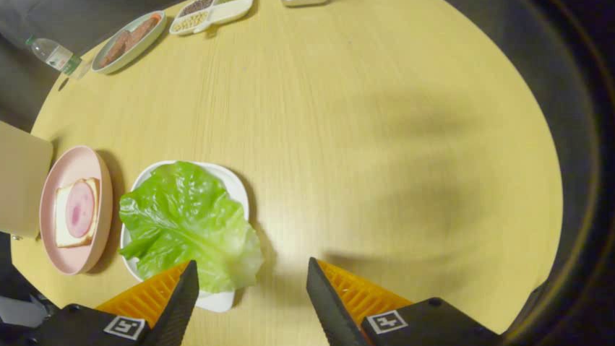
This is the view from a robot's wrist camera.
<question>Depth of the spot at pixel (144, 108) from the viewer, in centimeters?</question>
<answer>25.9</answer>
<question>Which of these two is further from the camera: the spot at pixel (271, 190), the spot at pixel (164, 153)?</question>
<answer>spot at pixel (164, 153)</answer>
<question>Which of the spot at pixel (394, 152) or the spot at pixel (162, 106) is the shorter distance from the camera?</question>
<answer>spot at pixel (394, 152)</answer>
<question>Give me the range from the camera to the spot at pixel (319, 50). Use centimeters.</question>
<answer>24.6</answer>
